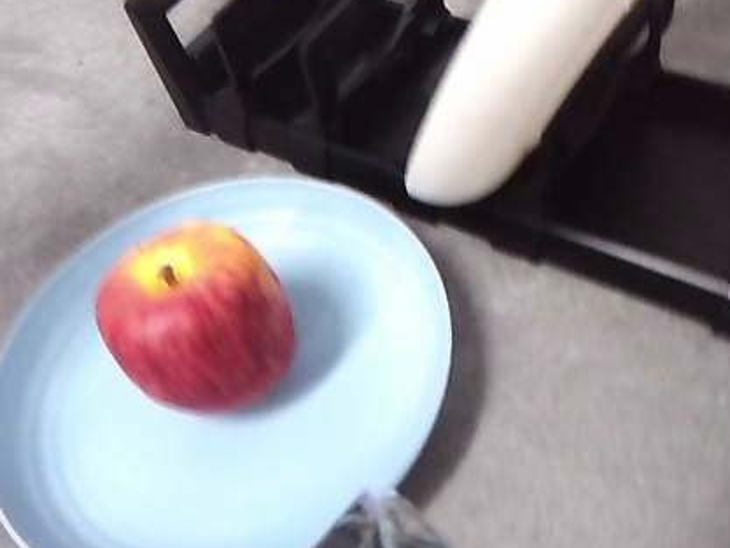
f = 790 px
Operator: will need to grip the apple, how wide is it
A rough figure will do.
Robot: approximately 66 millimetres
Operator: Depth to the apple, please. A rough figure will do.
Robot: approximately 279 millimetres
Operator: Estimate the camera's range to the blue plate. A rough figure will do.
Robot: approximately 316 millimetres
